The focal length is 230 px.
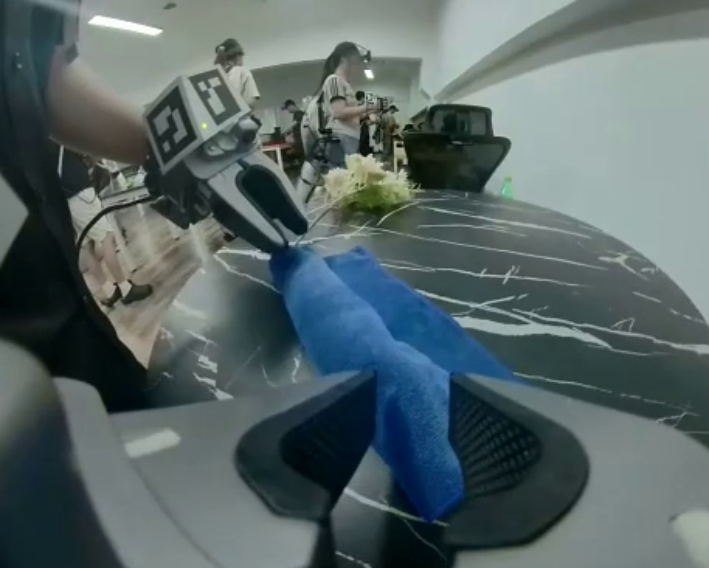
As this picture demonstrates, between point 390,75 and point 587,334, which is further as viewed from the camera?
point 390,75

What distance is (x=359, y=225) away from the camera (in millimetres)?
439

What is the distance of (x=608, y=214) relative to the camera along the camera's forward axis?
1.679 feet

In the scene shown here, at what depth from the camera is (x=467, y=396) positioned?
85 mm

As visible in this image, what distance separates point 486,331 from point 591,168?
101.0cm

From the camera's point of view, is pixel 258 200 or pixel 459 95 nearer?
pixel 258 200

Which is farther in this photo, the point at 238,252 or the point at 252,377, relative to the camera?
the point at 238,252

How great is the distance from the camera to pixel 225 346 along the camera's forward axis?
226 millimetres

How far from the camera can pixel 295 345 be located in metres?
0.219

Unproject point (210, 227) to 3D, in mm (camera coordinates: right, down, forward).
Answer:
(-1730, -622, 2654)

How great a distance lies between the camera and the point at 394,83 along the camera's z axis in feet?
11.799

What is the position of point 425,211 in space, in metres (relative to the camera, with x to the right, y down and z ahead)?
(0.152, -0.158, 0.477)

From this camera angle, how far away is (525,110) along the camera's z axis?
3.051 feet

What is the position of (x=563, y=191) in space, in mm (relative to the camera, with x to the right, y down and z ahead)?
(954, -426, 752)

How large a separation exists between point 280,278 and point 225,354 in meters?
0.091

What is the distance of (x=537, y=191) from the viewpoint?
0.969 metres

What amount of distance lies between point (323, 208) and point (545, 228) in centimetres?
49.5

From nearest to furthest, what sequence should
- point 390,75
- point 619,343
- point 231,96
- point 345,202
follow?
point 619,343, point 231,96, point 345,202, point 390,75

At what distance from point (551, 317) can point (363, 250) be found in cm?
26.2

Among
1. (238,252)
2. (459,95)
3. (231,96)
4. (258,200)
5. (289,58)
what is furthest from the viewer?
(289,58)

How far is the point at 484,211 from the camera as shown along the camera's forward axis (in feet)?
1.499

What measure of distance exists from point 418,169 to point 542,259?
3.217 feet

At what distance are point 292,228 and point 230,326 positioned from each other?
0.132 m
